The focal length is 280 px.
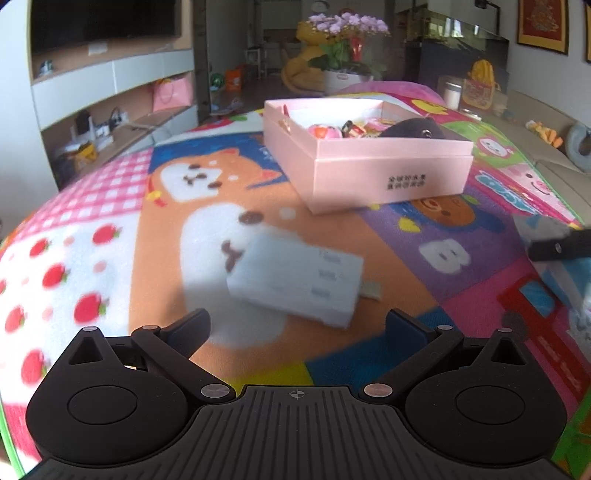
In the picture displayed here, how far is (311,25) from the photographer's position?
107.9 centimetres

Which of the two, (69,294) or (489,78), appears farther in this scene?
(489,78)

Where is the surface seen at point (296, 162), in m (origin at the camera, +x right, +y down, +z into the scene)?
(-0.001, -0.079, 0.258)

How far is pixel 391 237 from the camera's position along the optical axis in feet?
0.742

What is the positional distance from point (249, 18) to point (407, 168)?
6.144 m

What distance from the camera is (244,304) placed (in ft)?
0.559

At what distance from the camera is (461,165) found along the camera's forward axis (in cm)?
26.5

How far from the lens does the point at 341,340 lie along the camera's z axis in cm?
15.2

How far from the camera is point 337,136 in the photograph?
0.347m

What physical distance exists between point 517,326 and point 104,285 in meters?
0.312

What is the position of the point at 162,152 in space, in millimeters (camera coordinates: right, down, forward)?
(-202, -137, 363)

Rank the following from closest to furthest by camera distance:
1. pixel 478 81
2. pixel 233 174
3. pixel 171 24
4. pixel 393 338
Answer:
pixel 393 338, pixel 233 174, pixel 171 24, pixel 478 81

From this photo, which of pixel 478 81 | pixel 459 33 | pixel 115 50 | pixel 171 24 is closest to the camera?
pixel 115 50

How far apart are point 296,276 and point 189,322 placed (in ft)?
0.240

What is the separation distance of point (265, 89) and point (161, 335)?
163.25 inches

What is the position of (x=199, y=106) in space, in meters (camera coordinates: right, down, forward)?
(-0.903, -1.270, 2.203)

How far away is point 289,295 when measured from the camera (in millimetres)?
155

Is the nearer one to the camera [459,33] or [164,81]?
[164,81]

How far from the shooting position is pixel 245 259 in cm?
17.7

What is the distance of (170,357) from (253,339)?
8.2cm

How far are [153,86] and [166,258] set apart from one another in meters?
2.237

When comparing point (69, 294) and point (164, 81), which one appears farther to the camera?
point (164, 81)

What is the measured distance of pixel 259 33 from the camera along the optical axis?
456.5 centimetres
